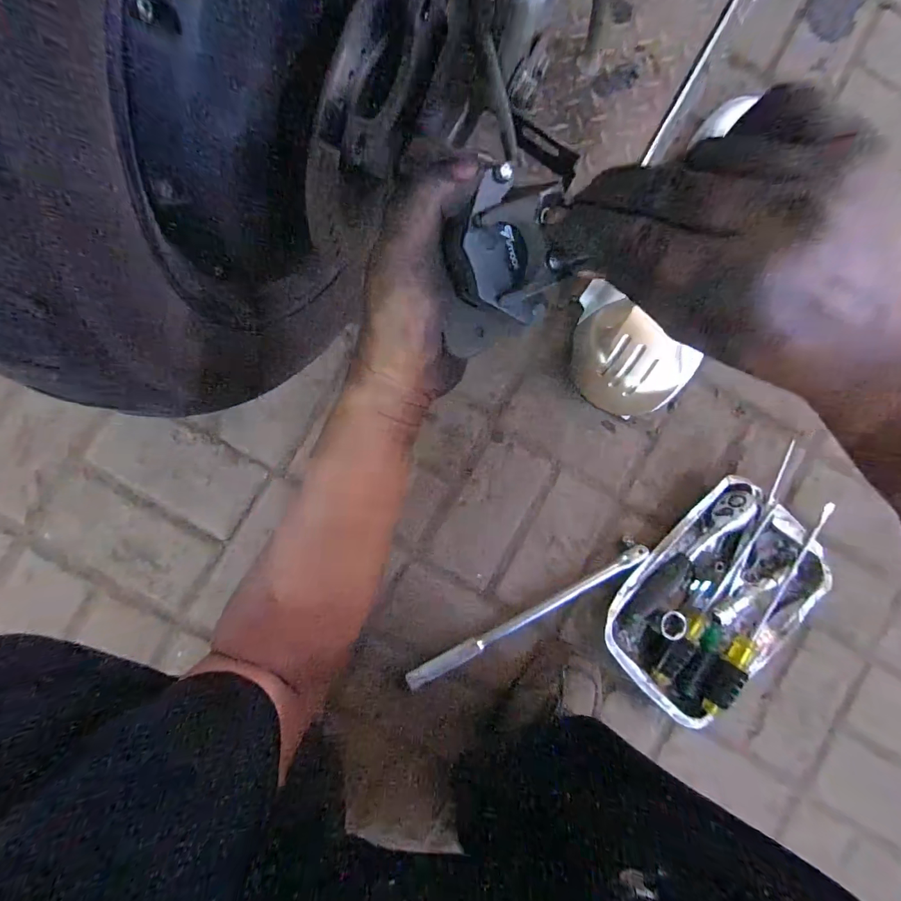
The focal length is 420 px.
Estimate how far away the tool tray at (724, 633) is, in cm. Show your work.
Edges: (792, 515), (638, 689)
True size ≈ 31.9 cm
Apparent size = sqrt((792 - 638)^2 + (689 - 515)^2) = 232 px
Distance from the camera = focal length * true size / apparent size = 420 * 31.9 / 232 = 57.8 cm
